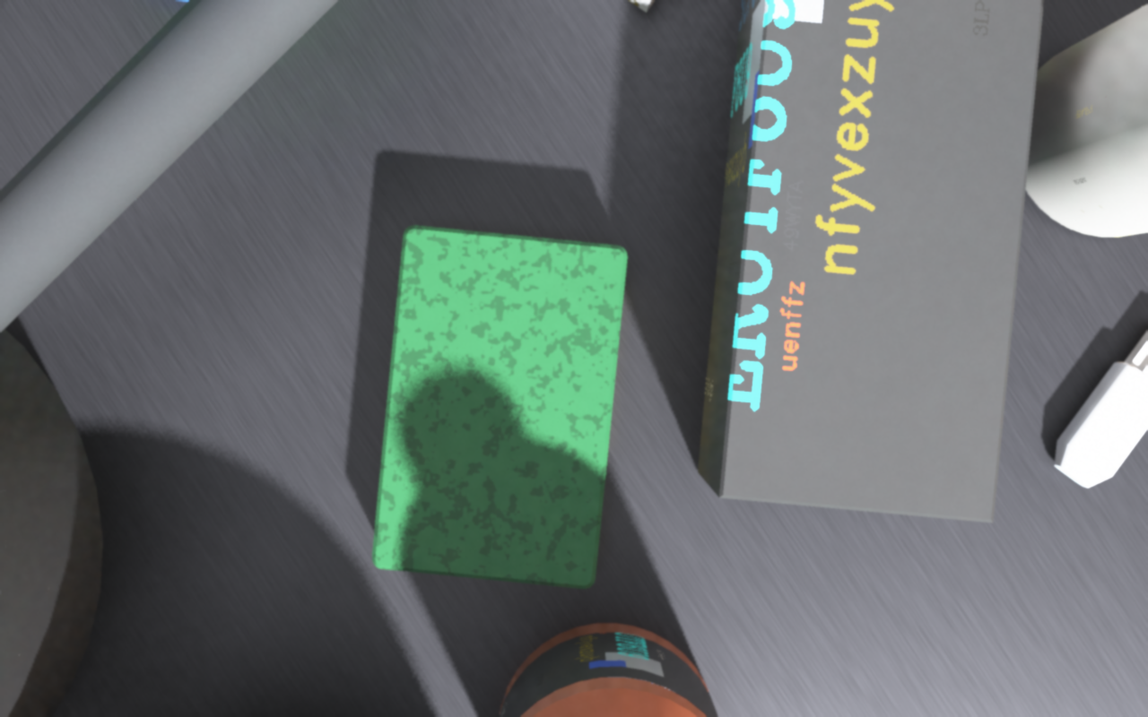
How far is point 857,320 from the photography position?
412 millimetres

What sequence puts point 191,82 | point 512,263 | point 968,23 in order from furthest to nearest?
point 512,263
point 968,23
point 191,82

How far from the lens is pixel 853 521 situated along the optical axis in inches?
19.12

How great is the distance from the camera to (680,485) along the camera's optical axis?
1.593ft

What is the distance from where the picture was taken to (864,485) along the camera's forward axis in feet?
1.35

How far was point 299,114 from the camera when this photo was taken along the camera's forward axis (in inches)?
19.03

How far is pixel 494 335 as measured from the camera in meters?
0.46

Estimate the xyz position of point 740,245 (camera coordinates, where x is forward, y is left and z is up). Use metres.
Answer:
(0.419, -0.039, 0.027)

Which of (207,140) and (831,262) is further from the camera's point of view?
(207,140)

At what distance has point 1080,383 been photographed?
485 millimetres

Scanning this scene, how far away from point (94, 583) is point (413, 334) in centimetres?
11.2

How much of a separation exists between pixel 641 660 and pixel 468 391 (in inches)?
3.22

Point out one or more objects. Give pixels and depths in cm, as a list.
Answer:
- sponge [499, 407]: 45.9 cm

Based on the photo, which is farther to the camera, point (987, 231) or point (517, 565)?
point (517, 565)

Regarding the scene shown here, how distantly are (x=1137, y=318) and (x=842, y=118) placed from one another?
125 mm

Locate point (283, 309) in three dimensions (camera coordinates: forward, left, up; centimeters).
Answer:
(48.4, 7.9, 1.3)

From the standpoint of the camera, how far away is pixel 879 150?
0.41 metres

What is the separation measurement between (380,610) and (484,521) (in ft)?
0.16
